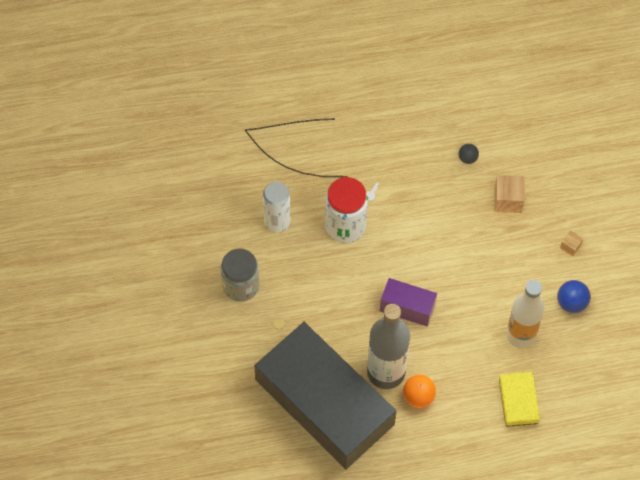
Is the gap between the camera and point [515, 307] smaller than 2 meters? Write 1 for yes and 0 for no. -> 0
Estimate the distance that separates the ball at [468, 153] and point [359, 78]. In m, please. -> Straight line: 0.30 meters.
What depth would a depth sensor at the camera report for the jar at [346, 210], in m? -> It's 3.63 meters away.
